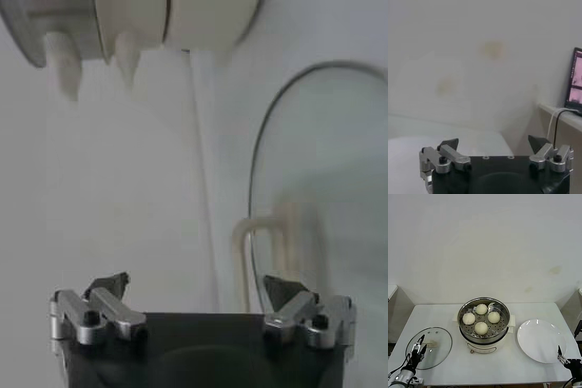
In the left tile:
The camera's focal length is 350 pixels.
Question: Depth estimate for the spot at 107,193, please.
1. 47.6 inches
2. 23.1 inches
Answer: 2

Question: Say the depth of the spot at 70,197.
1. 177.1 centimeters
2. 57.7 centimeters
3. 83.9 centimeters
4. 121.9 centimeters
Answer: 2

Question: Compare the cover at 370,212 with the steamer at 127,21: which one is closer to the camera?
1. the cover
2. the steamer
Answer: 1

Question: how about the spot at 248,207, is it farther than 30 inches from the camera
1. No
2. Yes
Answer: 1

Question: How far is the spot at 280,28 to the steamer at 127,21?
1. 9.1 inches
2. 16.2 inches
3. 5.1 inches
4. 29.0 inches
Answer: 3

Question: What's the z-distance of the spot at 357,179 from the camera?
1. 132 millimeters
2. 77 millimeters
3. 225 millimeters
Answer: 3

